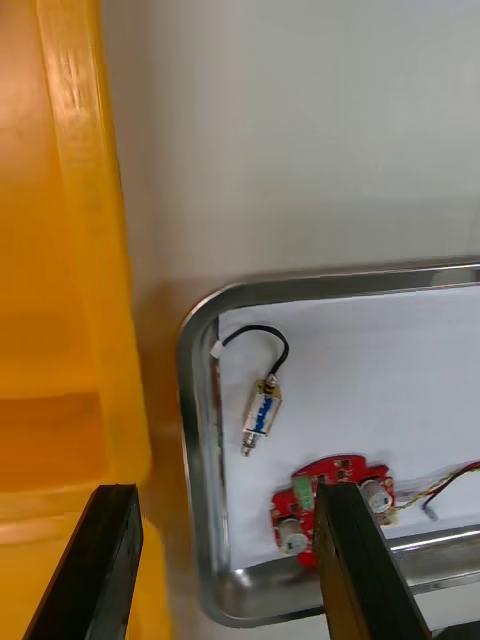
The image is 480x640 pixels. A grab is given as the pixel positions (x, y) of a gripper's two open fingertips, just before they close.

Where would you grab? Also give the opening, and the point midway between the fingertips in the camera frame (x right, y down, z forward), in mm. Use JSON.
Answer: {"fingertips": [[226, 406], [284, 415]], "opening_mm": 39, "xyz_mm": [16, 62, 242]}

